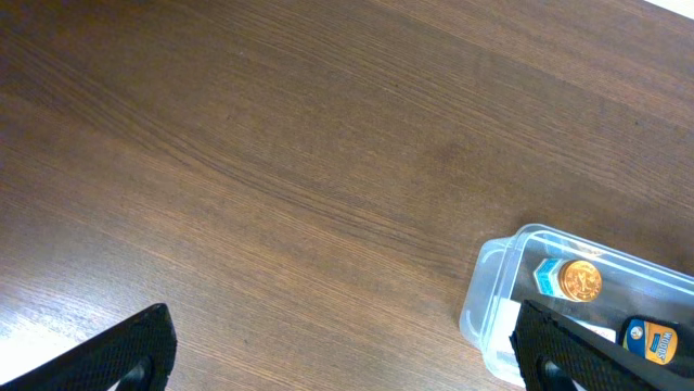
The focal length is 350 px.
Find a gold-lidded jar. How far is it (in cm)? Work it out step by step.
Position in the image: (579, 273)
Opposite edges: (558, 280), (601, 280)
Apparent span = 601 - 558 = 43 px
Physical span ≈ 4.2 cm
Distance = focal length · physical span / apparent span = 350 · 4.2 / 43 = 34.2 cm
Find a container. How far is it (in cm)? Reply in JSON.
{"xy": [648, 291], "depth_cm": 39.7}
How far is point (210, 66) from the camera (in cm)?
41.4
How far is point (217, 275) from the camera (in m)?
0.38
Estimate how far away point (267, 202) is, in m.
0.39
